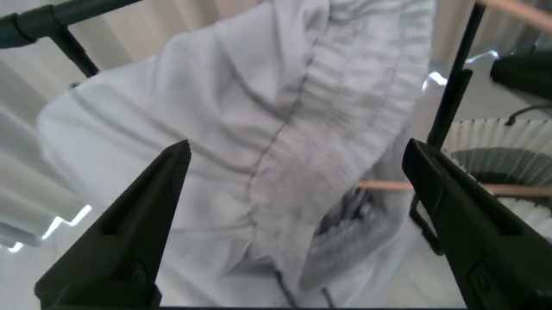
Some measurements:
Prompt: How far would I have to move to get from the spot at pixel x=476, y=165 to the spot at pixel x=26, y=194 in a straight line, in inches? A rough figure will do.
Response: 81 in

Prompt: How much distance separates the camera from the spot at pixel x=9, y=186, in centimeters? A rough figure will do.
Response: 132 cm

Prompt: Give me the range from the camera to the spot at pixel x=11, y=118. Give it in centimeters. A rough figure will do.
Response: 111 cm

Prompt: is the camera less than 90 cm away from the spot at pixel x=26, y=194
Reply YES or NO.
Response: NO

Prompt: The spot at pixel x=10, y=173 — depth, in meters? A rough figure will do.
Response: 1.27 m

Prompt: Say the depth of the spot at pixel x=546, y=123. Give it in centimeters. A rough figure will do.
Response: 83 cm

